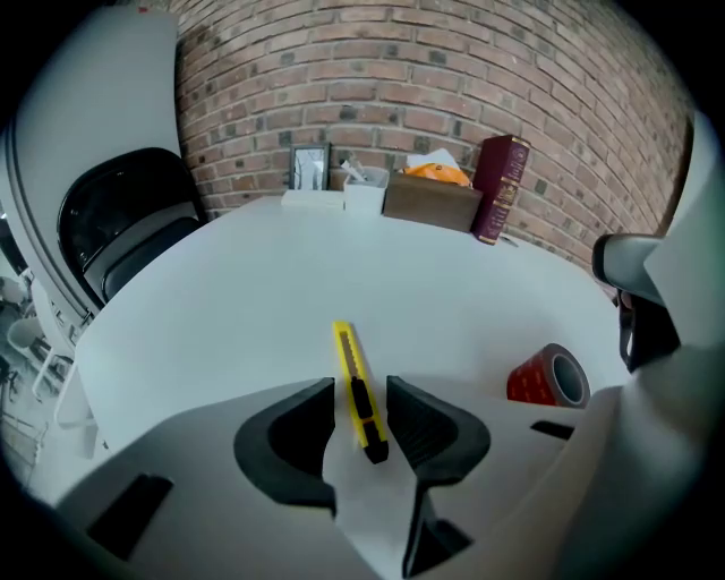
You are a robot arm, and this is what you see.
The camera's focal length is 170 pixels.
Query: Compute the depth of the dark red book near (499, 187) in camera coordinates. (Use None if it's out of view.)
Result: 24.8 cm
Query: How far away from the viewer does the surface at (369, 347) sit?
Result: 13.9 cm
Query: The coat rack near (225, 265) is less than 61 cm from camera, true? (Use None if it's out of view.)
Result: None
